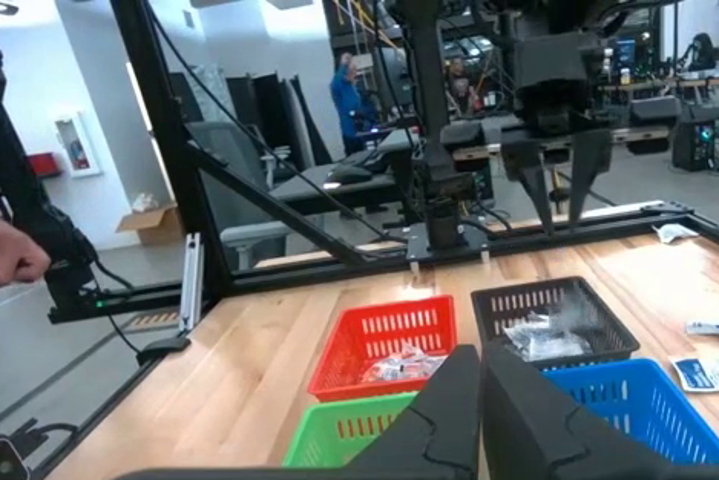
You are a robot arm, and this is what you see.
Panning which way, left or right, would carry the black tray at x=505, y=305 out of view before it ever reaches the centre?
Left.
Would a person facing the camera need to reach to their right to get the blue tray at x=627, y=390?
No.
